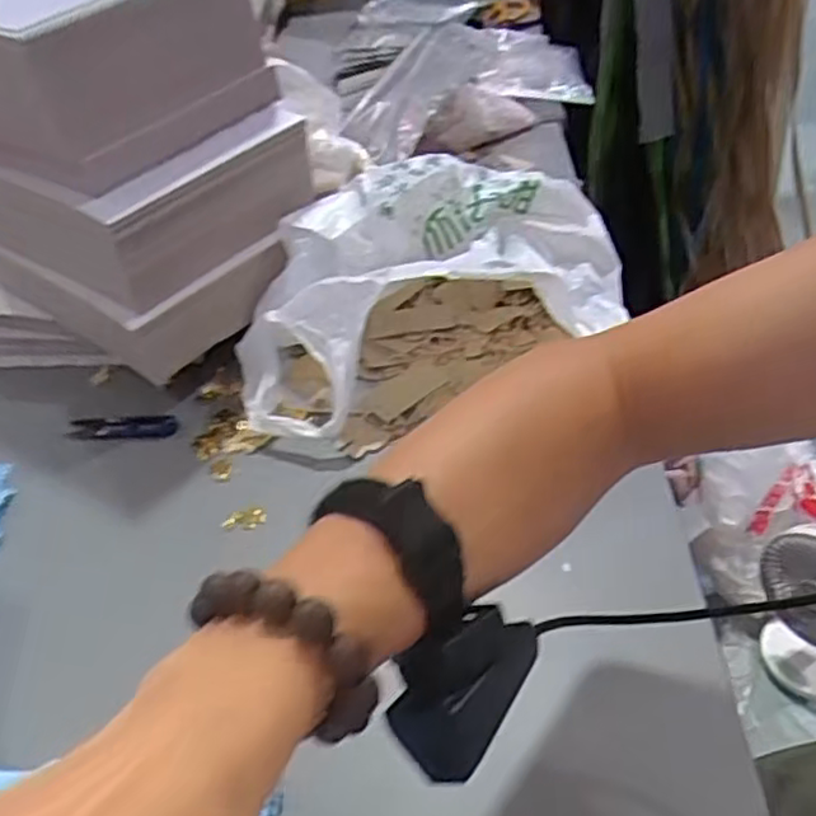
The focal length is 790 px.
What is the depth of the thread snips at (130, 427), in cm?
66.2
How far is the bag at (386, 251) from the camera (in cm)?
64.4
